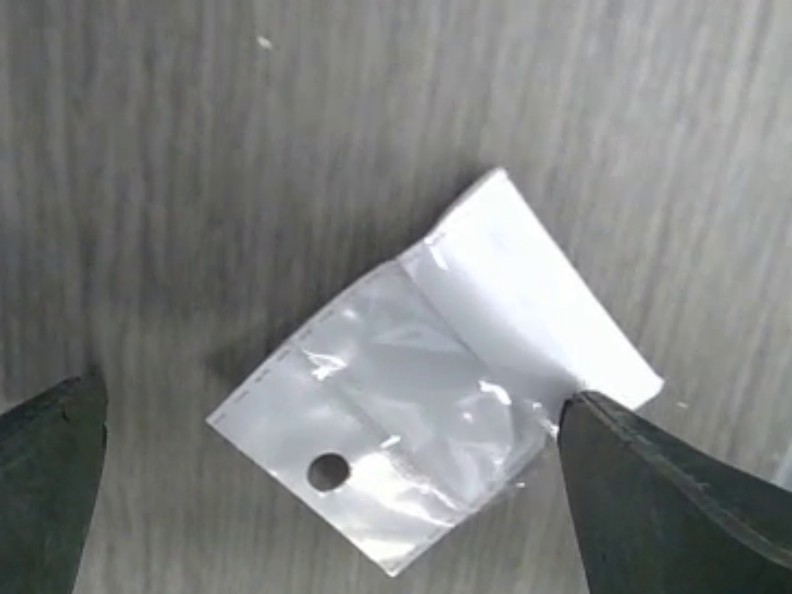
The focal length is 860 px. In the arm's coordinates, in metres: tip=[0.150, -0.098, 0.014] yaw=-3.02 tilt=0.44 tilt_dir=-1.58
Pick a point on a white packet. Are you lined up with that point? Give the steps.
White packet: pixel (407, 405)
Where the gripper would land: (327, 395)
Gap right in the picture ≈ 0.015 m
Gap up in the picture ≈ -0.004 m
Picture right, in the arm's axes = (cos(yaw), sin(yaw)) = (cos(-3.02), sin(-3.02)) = (-0.993, -0.121)
Picture up, in the arm's axes = (-sin(yaw), cos(yaw)) = (0.121, -0.993)
Move = gap right · picture right + gap up · picture up = 0.015 · (-0.993, -0.121) + (-0.004) · (0.121, -0.993) = (-0.015, 0.002) m
Target = tip + move = (0.150, -0.098) + (-0.015, 0.002) = (0.135, -0.096) m
Distance to move = √((-0.015)² + 0.002²) = 0.015 m
Lined up (within 0.02 m)? 0.015 < 0.02, so yes
